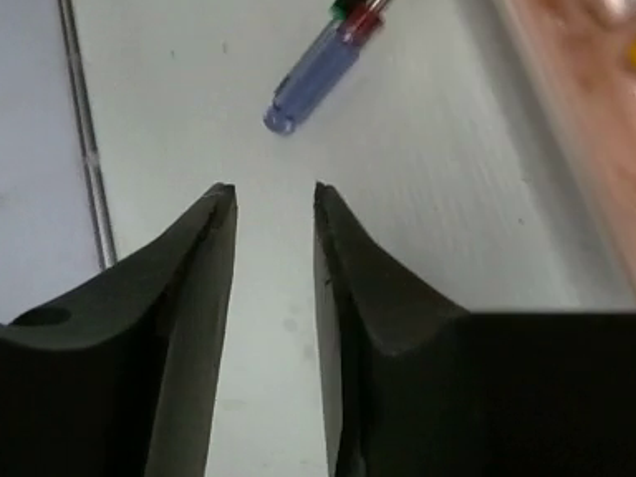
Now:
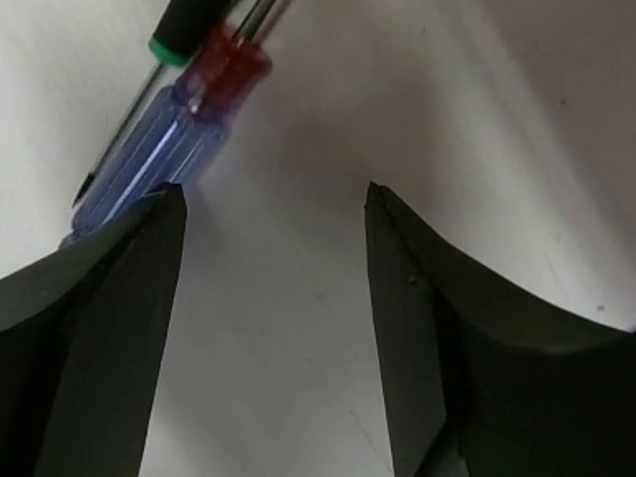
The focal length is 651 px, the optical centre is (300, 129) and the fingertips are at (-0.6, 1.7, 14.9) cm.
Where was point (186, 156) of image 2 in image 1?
[336, 62]
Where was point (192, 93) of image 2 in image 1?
[347, 32]
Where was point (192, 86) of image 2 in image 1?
[346, 27]
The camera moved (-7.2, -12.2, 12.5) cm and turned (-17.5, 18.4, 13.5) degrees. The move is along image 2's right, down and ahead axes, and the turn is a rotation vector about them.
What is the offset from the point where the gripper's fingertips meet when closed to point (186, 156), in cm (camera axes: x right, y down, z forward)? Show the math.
Same point in image 1: (336, 62)
Lens distortion: small
Without the rotation = (336, 62) rotated by (17.5, -18.4, -13.5) degrees = (72, -140)
Shift in y = -140 - 156 = -296 px
Pixels from centre = -140 - 129 = -269 px
Depth = (focal length × move down - pixels from centre × move ahead) / shift = (651 × (-12.2) - (-269) × 12.5) / (-296) = (-7942.2 - (-3362.5)) / (-296) = -4579.7 / (-296) = 15.5 cm
Right of the camera = (x - centre x) × depth / focal length = (186 - 300) × 15.5 / 651 = -2.7 cm
Down from the camera = (y - centre y) × depth / focal length = (156 - 129) × 15.5 / 651 = 0.6 cm
From the fingertips = (right, down, depth) - fingertips = (-2.7, 0.6, 15.5) - (-0.6, 1.7, 14.9) = (-2.1, -1.1, 0.6) cm
Would closing now pinch that exact spot? maybe
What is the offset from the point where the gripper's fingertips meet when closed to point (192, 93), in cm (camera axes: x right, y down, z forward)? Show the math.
Same point in image 1: (347, 32)
Lens distortion: small
Without the rotation = (347, 32) rotated by (17.5, -18.4, -13.5) degrees = (74, -179)
Shift in y = -179 - 93 = -272 px
Pixels from centre = -179 - 129 = -308 px
Depth = (focal length × move down - pixels from centre × move ahead) / shift = (651 × (-12.2) - (-308) × 12.5) / (-272) = (-7942.2 - (-3850)) / (-272) = -4092.2 / (-272) = 15.0 cm
Right of the camera = (x - centre x) × depth / focal length = (192 - 300) × 15.0 / 651 = -2.5 cm
Down from the camera = (y - centre y) × depth / focal length = (93 - 129) × 15.0 / 651 = -0.8 cm
From the fingertips = (right, down, depth) - fingertips = (-2.5, -0.8, 15.0) - (-0.6, 1.7, 14.9) = (-1.9, -2.5, 0.1) cm
Would closing now pinch that exact spot? no
